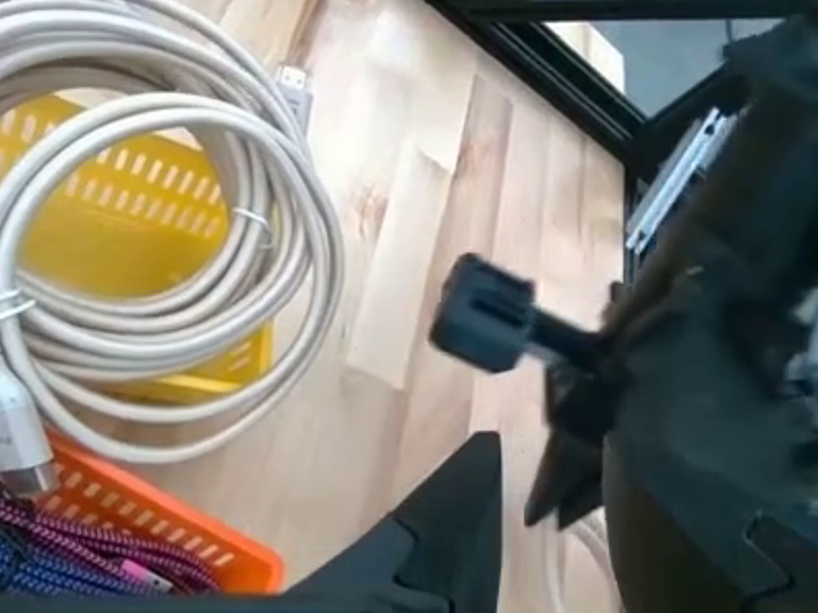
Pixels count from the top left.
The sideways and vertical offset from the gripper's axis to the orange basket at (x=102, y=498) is 15.3 cm left and 7.7 cm down.
